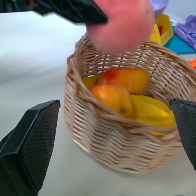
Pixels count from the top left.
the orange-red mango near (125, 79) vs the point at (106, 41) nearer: The point at (106, 41).
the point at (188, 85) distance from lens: 239 mm.
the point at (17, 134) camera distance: 63 mm.
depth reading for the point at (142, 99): 241 mm.
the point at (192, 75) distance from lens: 228 mm.
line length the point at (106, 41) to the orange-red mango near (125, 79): 99 mm.
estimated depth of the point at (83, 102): 153 mm.
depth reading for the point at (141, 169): 189 mm.
